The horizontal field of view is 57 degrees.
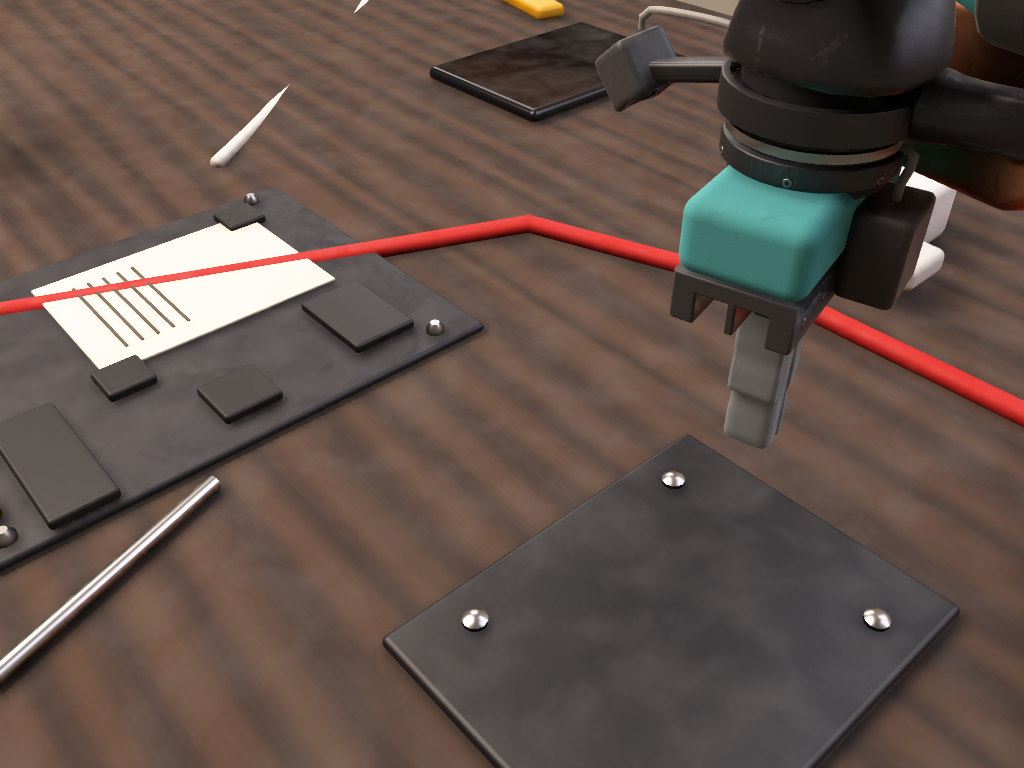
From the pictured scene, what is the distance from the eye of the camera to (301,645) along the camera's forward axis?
56.2cm

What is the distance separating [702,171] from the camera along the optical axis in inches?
41.82

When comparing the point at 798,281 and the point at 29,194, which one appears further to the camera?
the point at 29,194

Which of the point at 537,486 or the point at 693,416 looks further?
the point at 693,416

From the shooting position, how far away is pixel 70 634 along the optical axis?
1.869 ft

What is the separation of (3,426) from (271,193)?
41.2 cm

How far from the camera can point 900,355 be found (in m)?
0.769

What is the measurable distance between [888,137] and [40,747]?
20.30 inches

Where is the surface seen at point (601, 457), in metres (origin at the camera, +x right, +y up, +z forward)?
(0.066, -0.054, 0.690)

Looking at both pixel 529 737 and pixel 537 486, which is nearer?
pixel 529 737

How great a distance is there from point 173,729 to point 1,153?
0.869m

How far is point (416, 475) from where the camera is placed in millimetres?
676

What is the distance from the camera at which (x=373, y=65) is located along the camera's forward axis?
1341 mm

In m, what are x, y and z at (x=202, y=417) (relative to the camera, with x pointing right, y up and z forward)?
(-0.238, -0.026, 0.717)

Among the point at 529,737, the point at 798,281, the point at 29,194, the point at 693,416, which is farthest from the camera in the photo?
the point at 29,194

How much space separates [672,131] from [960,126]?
34.97 inches

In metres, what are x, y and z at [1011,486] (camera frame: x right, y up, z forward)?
(0.354, -0.073, 0.662)

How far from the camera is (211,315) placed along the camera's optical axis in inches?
32.27

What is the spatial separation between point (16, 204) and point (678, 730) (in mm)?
894

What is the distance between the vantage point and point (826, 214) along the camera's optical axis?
0.307 meters

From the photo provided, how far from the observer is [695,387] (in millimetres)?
754

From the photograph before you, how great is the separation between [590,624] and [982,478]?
1.047 ft

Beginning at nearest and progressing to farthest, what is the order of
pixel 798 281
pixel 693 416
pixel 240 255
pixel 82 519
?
pixel 798 281 < pixel 82 519 < pixel 693 416 < pixel 240 255
